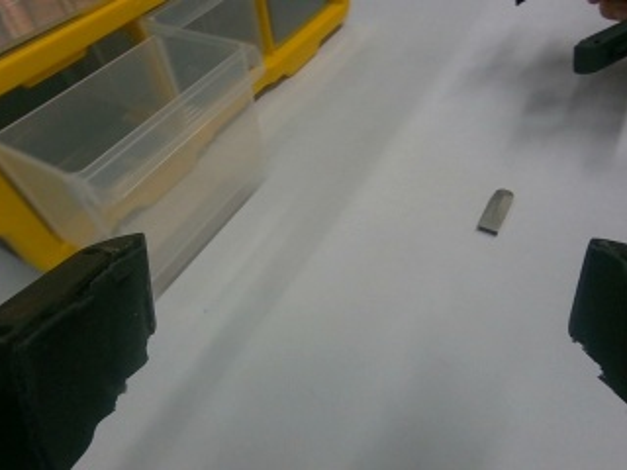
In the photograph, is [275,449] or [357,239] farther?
[357,239]

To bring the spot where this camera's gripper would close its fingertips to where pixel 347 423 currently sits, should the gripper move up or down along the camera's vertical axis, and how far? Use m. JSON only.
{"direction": "down", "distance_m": 0.080}

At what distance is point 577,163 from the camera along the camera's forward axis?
0.288m

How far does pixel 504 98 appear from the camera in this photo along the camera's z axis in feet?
1.133

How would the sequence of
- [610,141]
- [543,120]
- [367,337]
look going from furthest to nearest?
[543,120] → [610,141] → [367,337]

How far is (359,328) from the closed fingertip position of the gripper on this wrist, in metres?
0.121

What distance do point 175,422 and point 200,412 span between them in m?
0.013

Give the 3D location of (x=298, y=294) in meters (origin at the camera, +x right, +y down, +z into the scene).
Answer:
(-0.008, 0.034, 0.244)

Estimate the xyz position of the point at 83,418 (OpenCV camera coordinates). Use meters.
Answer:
(-0.036, 0.029, 0.067)

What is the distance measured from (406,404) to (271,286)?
0.323 feet

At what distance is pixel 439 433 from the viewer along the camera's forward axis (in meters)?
0.189

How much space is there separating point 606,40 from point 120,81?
0.289m

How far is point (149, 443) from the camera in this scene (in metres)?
0.199

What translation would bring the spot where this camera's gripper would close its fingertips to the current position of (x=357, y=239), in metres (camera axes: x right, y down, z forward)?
(0.016, -0.005, 0.153)

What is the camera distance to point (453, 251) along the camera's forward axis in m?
0.252

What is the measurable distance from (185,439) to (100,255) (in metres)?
0.154

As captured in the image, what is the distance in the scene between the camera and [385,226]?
0.888 feet

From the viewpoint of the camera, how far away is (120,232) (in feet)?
0.658

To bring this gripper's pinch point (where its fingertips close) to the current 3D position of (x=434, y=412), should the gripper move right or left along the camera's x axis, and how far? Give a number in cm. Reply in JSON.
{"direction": "right", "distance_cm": 4.4}

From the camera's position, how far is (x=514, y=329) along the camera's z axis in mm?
217

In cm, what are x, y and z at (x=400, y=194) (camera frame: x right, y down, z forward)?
(5.9, -2.7, 28.7)

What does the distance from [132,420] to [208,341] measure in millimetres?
51

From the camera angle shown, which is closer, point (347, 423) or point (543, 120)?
point (347, 423)

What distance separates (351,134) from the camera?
335 mm

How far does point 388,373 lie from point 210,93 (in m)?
0.161

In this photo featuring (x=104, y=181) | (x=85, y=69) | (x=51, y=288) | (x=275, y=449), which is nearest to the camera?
(x=51, y=288)

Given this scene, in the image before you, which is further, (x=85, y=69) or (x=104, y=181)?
(x=85, y=69)
